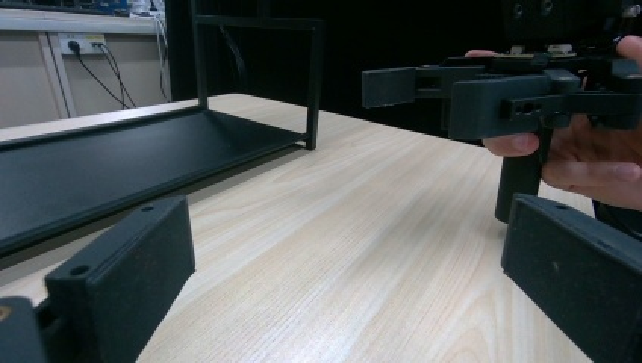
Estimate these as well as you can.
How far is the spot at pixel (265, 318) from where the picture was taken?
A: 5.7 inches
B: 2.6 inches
A
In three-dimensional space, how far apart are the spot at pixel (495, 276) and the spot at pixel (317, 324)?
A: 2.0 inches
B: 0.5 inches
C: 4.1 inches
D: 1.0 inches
C
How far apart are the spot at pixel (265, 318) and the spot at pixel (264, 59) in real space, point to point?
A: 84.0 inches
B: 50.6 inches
B
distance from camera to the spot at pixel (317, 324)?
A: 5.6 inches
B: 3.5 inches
A
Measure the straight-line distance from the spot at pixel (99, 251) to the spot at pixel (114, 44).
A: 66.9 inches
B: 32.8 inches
A
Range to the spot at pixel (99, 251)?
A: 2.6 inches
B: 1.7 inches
A
